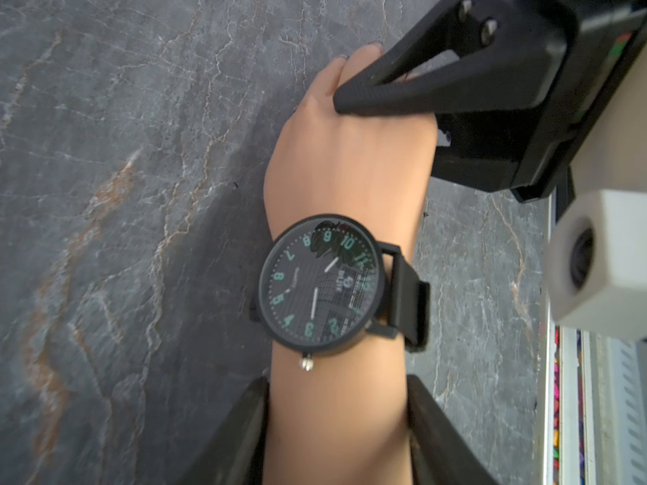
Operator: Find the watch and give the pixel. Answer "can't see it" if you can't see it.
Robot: <318, 281>
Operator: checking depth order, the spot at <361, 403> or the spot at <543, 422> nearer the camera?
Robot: I'd say the spot at <361, 403>.
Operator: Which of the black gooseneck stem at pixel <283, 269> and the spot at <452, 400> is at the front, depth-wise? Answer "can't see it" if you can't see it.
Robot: can't see it
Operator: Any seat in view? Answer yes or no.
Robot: No.
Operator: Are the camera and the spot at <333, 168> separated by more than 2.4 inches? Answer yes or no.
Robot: Yes.
